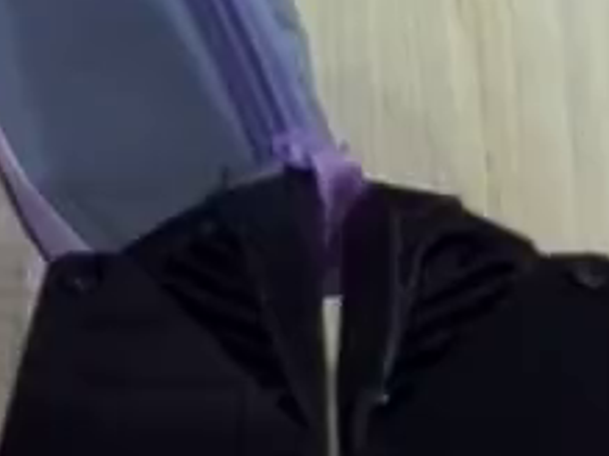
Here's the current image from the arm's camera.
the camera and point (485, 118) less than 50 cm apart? Yep
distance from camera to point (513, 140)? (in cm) 34.4 cm, roughly.
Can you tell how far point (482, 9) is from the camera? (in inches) 13.7 in or so.
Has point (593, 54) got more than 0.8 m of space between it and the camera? Nope
